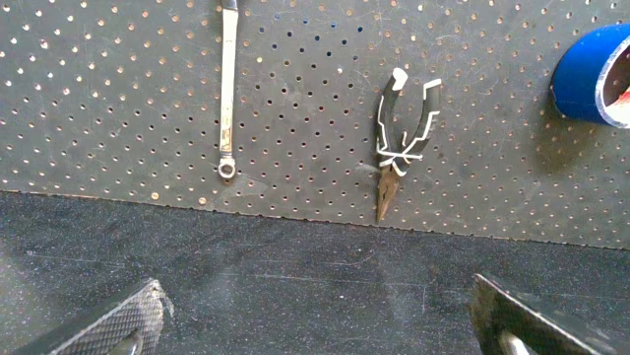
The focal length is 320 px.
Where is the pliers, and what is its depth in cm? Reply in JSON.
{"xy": [397, 153], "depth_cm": 32.9}
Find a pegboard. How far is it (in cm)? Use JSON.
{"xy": [110, 88], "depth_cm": 31.0}
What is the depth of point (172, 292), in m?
0.268
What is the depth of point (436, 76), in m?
0.317
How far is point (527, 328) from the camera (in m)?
0.072
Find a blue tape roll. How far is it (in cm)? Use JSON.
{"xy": [592, 75], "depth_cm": 28.1}
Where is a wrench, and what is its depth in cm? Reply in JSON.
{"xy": [226, 127], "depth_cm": 32.8}
